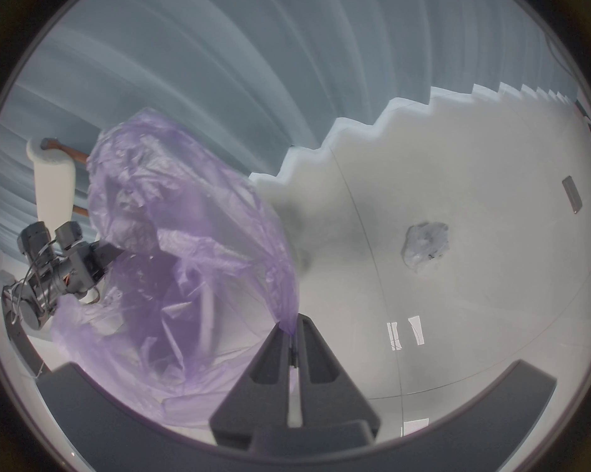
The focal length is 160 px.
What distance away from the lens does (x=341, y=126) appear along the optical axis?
19.08 inches

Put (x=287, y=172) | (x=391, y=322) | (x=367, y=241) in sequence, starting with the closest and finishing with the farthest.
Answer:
(x=391, y=322), (x=367, y=241), (x=287, y=172)

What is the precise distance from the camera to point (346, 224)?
0.416 metres

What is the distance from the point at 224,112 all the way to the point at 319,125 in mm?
274

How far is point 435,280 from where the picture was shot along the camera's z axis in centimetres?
26.4

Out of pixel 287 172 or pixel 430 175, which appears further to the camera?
pixel 287 172

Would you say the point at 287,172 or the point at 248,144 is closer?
the point at 248,144

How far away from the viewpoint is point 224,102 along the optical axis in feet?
1.004

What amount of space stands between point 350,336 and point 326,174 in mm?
450

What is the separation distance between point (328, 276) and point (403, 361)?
0.880 feet

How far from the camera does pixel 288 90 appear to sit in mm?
309

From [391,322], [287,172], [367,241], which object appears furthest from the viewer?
[287,172]

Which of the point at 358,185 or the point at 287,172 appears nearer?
the point at 358,185

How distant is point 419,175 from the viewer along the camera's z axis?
1.085 feet

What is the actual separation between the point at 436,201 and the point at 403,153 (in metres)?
0.161

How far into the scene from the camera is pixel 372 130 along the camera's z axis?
42.9cm

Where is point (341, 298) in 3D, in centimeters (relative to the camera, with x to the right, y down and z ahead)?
(11.1, 14.9, 36.8)

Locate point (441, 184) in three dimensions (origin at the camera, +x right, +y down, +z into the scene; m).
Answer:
(0.350, -0.124, 0.298)

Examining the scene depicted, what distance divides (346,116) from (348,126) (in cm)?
3.7

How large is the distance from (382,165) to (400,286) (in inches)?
12.40

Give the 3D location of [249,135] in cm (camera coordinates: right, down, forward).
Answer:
(-12.9, -28.0, 39.9)

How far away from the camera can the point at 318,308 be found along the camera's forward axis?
1.281 feet

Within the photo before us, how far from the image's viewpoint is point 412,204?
33.1 centimetres
